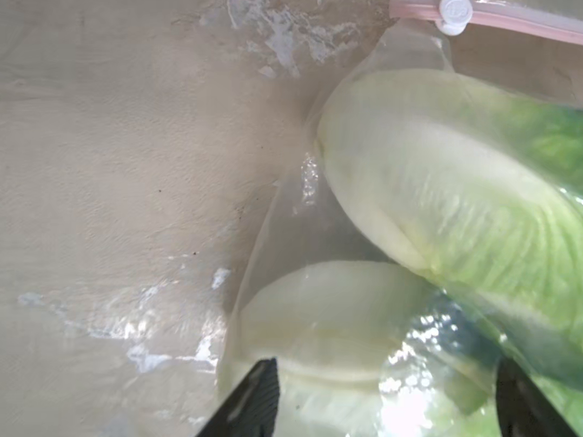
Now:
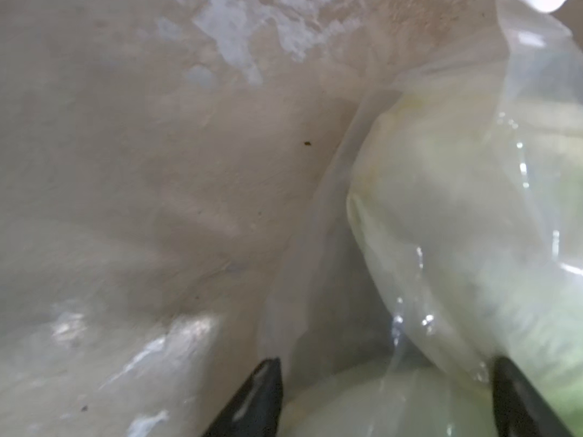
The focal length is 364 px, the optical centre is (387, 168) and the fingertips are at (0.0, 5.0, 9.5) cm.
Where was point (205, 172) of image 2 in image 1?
[266, 124]
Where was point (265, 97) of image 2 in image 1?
[301, 84]
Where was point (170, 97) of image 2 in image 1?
[251, 81]
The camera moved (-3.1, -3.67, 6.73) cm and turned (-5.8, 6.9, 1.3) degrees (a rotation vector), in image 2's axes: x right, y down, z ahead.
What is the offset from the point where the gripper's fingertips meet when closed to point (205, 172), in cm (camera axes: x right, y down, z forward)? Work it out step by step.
In image 1: (266, 124)
Lens distortion: small
Without the rotation = (266, 124) rotated by (5.8, -6.9, -1.3) degrees = (211, 86)
Shift in y = 86 - 172 = -86 px
Pixels from centre = 86 - 168 = -82 px
Depth = (focal length · move down - pixels from centre · move ahead) / shift = (364 · (-3.67) - (-82) · 6.73) / (-86) = (-1335.88 - (-551.86)) / (-86) = -784.02 / (-86) = 9.1 cm
Right of the camera = (x - centre x) · depth / focal length = (205 - 387) · 9.1 / 364 = -4.5 cm
Down from the camera = (y - centre y) · depth / focal length = (172 - 168) · 9.1 / 364 = 0.1 cm
From the fingertips = (right, down, depth) - fingertips = (-4.5, 0.1, 9.1) - (0.0, 5.0, 9.5) = (-4.5, -4.9, -0.4) cm
Between the fingers? no
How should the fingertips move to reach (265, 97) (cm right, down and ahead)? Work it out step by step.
In image 1: (301, 84)
Lens distortion: small, but non-square pixels can throw off triangulation
Depth by eye ≈ 10.3 cm
Right of the camera = (x - centre x) · depth / focal length = (265 - 387) · 10.3 / 364 = -3.5 cm
Down from the camera = (y - centre y) · depth / focal length = (97 - 168) · 10.3 / 364 = -2.0 cm
From the fingertips = (right, down, depth) - fingertips = (-3.5, -2.0, 10.3) - (0.0, 5.0, 9.5) = (-3.5, -7.0, 0.8) cm
Between the fingers? no
